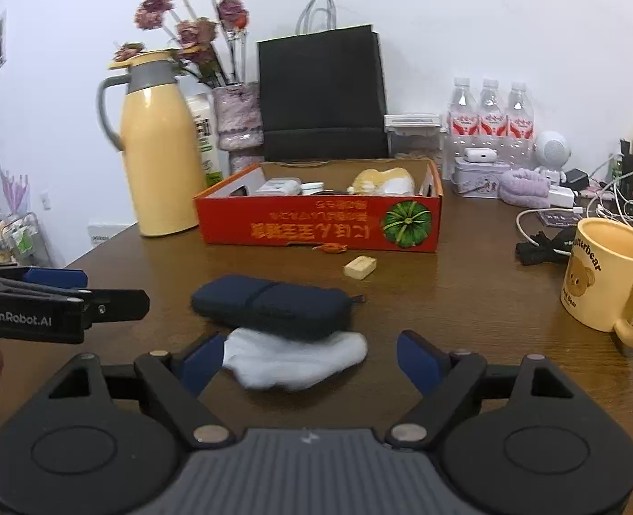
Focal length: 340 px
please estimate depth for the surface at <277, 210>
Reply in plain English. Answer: Its depth is about 40.8 centimeters.
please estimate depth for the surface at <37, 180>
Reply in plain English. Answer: Its depth is about 119.9 centimeters.
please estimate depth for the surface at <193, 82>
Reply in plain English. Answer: Its depth is about 66.0 centimeters.
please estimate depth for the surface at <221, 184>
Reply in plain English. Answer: Its depth is about 49.9 centimeters.
